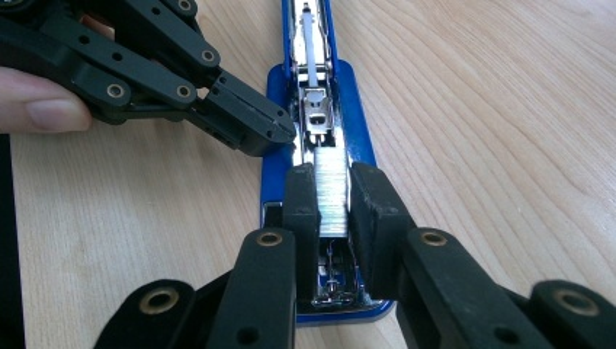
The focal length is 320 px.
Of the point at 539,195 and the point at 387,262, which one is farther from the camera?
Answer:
point at 539,195
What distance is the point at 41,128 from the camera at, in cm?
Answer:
10.7
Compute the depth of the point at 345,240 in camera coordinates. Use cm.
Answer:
10.3
